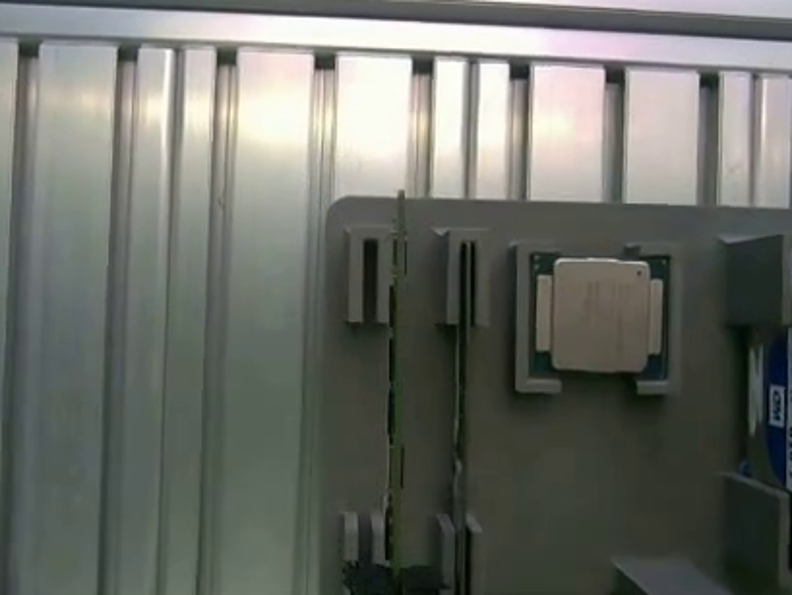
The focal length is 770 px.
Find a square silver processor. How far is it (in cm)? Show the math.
Pixel: (605, 301)
Endpoints: (604, 373), (608, 260)
Size in the image = sqrt((608 - 604)**2 + (373 - 260)**2) = 113 px
True size ~ 4.3 cm
Distance from the camera = focal length * true size / size in the image = 770 * 4.3 / 113 = 29.3 cm
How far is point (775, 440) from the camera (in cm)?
27.9
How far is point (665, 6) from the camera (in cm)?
31.4
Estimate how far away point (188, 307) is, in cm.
30.6
